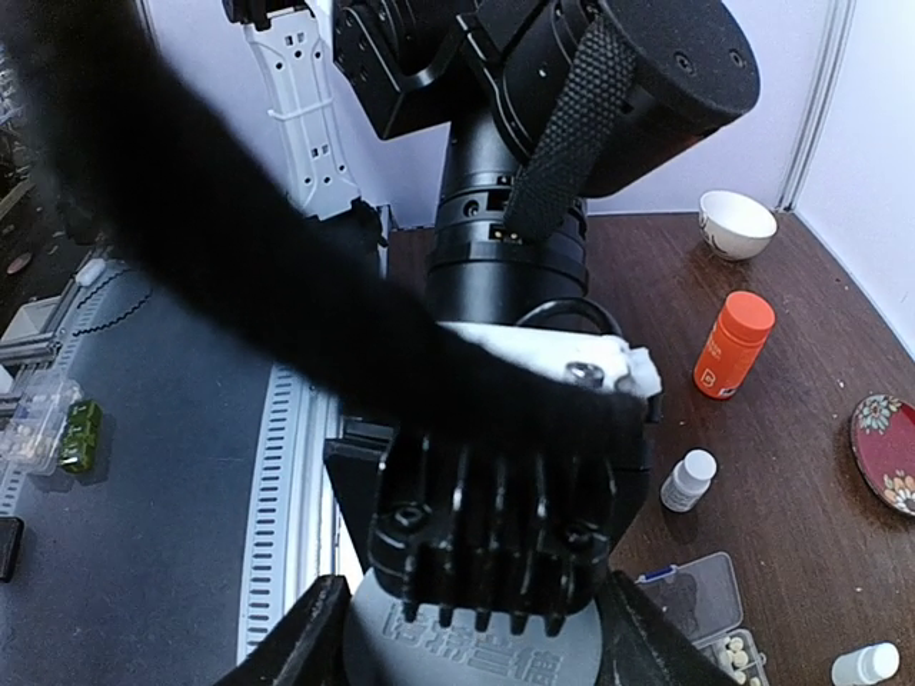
1. Say someone nudges the orange bottle at pixel <732, 345> straight away from the middle of the picture. Would it slide right or left?
Right.
2. Suppose the white bottle at pixel <689, 479> were carried across to the other side of the gripper. Would the gripper then be to the left of it, as the camera sees it?
No.
3. Does the left half of the photo contain more or less of the orange bottle at pixel <732, 345> than the right half?
Less.
4. Suppose the white bottle at pixel <689, 479> was the goal and the gripper had been traveling to the right as the camera sees it. Has it stopped short or overshot?
Stopped short.
